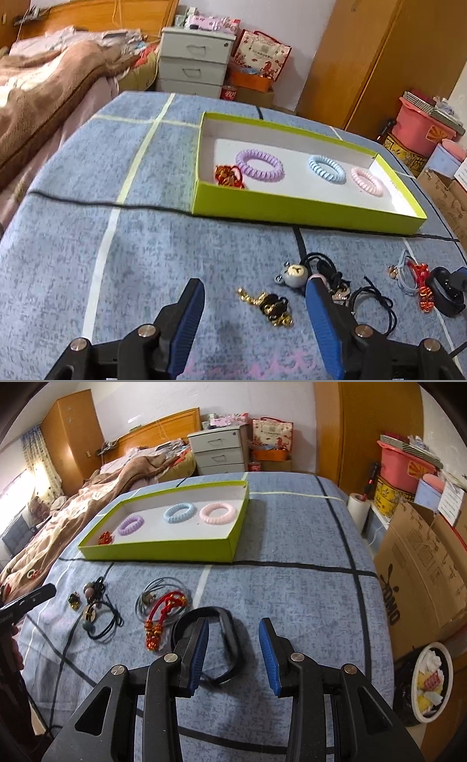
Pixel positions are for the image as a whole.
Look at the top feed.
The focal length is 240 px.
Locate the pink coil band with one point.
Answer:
(367, 181)

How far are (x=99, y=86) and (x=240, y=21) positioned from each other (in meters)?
1.264

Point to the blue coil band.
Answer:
(328, 169)

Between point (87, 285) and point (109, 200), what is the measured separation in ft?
0.265

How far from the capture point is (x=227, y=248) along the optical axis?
0.181 metres

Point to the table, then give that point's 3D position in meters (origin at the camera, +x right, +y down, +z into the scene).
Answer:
(131,249), at (-0.074, 0.041, 0.161)

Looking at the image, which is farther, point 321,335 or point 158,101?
point 158,101

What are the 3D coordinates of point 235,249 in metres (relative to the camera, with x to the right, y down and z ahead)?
(0.001, 0.046, 0.182)

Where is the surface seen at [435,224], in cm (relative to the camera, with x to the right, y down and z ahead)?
(32.2, 4.4, 28.8)

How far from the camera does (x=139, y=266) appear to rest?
0.153 meters

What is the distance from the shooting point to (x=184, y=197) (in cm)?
21.3

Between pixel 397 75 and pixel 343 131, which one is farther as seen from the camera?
pixel 397 75

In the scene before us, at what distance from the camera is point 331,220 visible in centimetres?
21.3

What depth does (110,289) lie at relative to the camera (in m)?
0.133

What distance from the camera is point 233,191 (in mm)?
186

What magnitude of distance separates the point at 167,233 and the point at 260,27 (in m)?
1.771

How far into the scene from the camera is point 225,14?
54.81 inches

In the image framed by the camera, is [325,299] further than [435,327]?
No

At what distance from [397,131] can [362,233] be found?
1.069 m

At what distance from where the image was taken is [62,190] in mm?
185

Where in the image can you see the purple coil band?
[260, 165]
